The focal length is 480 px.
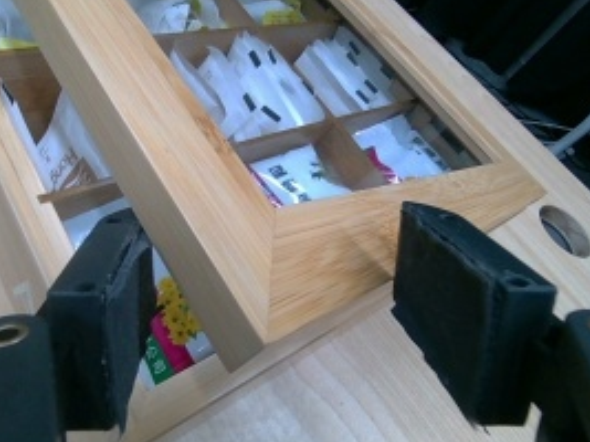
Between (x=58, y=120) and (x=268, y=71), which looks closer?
(x=58, y=120)

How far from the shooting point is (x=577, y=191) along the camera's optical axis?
463 millimetres

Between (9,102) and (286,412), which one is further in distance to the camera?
(286,412)

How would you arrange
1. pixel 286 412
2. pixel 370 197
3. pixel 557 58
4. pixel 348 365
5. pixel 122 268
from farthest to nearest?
pixel 557 58 > pixel 348 365 > pixel 286 412 > pixel 370 197 > pixel 122 268

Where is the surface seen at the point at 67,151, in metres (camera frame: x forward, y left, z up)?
(0.174, 0.087, 0.027)

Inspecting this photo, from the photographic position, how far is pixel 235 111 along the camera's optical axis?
0.693ft

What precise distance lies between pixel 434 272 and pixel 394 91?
8.44 inches

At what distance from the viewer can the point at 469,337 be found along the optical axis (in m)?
0.08

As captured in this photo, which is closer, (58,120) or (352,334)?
(58,120)

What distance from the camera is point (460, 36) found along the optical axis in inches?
86.47

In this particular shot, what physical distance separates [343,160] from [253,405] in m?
0.12

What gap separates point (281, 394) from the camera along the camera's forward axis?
0.736 ft

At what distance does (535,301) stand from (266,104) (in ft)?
0.54

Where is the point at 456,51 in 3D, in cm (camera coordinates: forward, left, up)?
(221.8, -71.1, 75.7)

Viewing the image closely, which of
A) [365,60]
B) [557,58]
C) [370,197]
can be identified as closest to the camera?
[370,197]

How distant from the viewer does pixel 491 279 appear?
7.5 cm

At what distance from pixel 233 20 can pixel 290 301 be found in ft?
0.68

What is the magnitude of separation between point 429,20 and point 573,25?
0.57m

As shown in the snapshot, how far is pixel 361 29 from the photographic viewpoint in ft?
0.96

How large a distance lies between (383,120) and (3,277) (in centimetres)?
20.0

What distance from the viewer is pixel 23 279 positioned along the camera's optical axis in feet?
0.50

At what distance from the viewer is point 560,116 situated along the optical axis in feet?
7.06

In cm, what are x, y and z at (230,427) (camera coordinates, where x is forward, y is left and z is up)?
(20.5, 2.8, -8.8)
